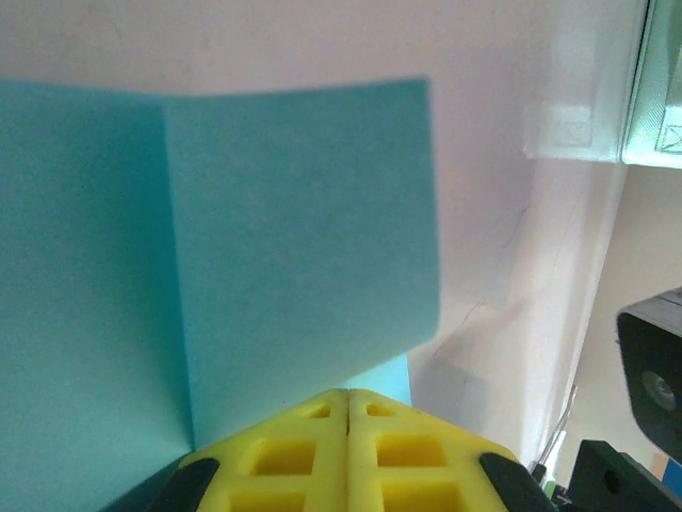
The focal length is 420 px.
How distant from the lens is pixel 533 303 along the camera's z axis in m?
0.24

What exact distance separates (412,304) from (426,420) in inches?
1.79

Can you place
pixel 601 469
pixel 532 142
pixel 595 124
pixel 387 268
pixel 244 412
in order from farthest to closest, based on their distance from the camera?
pixel 595 124
pixel 532 142
pixel 601 469
pixel 387 268
pixel 244 412

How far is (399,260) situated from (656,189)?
58.5 cm

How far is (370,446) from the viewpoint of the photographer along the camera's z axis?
0.07 m

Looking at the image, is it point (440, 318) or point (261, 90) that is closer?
point (261, 90)

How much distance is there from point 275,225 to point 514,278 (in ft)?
0.52

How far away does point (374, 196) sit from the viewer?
0.296 ft

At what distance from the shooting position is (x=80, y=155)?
0.04 meters

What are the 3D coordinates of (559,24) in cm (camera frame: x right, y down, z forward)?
(8.7, -9.2, 16.6)

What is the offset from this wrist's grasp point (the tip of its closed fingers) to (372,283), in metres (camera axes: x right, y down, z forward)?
(0.006, -0.028, 0.004)

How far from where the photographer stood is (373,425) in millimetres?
73

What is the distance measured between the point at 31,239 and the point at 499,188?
14.3 centimetres

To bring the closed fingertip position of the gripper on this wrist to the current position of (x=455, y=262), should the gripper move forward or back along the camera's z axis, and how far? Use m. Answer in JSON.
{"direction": "forward", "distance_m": 0.041}

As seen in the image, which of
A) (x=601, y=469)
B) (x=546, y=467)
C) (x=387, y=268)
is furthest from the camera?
(x=546, y=467)

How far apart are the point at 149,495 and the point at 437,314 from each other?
0.09 meters

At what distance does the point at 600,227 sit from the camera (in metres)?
0.42

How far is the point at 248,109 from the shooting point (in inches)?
2.37

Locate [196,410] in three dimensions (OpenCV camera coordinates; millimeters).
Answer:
(-23, 24, 65)

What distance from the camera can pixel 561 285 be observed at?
30.7 cm

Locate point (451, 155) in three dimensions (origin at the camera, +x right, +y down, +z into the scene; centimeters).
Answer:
(3.0, -2.7, 11.5)

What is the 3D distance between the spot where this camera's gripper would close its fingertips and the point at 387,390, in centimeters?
2.6

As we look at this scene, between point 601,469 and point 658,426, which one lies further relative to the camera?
point 601,469

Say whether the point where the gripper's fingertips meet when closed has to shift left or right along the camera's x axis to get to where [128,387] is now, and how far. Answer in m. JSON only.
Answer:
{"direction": "left", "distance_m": 0.030}

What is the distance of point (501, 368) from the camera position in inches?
8.62

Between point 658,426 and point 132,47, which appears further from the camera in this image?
point 658,426

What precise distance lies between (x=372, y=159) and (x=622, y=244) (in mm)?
605
